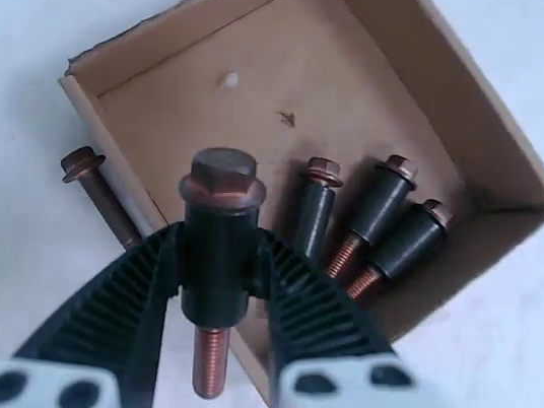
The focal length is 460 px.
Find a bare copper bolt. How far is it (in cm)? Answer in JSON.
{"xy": [102, 200], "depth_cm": 21.6}
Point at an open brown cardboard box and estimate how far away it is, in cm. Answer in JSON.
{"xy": [203, 16], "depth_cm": 21.9}
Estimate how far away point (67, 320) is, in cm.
8.8
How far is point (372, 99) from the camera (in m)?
0.25
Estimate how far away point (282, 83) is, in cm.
24.7
